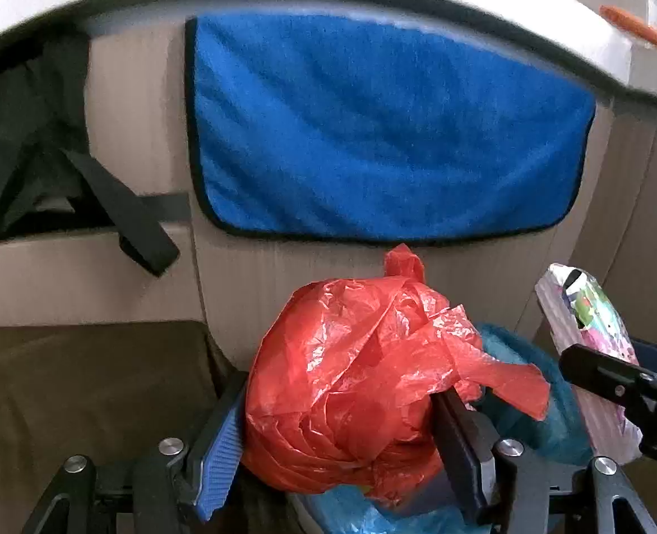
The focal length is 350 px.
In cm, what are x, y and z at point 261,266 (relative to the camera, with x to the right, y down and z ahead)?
(-5.4, 0.0, 27.8)

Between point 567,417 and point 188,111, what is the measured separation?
360 mm

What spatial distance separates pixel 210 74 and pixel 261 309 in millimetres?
196

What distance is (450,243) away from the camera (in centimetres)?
28.8

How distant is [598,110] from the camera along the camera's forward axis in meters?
0.248

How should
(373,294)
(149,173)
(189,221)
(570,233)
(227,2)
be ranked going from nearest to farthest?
(373,294)
(227,2)
(149,173)
(189,221)
(570,233)

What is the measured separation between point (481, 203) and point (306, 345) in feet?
0.758

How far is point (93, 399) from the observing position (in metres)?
0.205

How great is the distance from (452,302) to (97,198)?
0.329m

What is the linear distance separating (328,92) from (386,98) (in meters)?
0.040

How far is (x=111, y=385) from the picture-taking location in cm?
22.1

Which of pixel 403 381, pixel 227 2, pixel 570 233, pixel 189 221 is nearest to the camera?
pixel 403 381

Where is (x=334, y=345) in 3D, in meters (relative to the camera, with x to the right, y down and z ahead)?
(0.002, 0.023, 0.099)

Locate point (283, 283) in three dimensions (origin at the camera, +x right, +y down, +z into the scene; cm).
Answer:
(-3.8, 1.4, 29.0)

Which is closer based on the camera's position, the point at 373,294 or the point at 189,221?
the point at 373,294

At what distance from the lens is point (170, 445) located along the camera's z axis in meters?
0.071

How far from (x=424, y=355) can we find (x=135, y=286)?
259 mm

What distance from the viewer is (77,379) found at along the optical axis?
8.54 inches

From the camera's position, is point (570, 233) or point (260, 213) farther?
point (570, 233)

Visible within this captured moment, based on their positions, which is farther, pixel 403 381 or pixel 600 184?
pixel 600 184

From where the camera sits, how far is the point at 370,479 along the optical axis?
10.3 centimetres

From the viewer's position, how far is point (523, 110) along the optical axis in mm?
232

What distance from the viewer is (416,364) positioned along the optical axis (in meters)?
0.094
